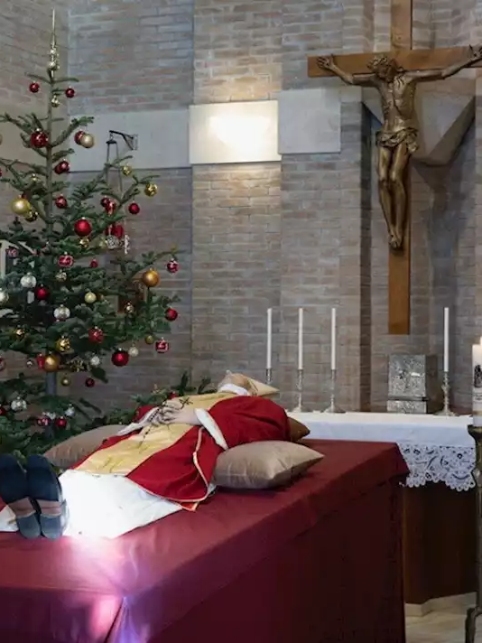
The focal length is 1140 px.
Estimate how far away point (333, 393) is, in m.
7.270
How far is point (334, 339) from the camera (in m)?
7.250
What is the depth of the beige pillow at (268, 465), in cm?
412.9
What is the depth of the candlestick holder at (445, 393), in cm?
695.3
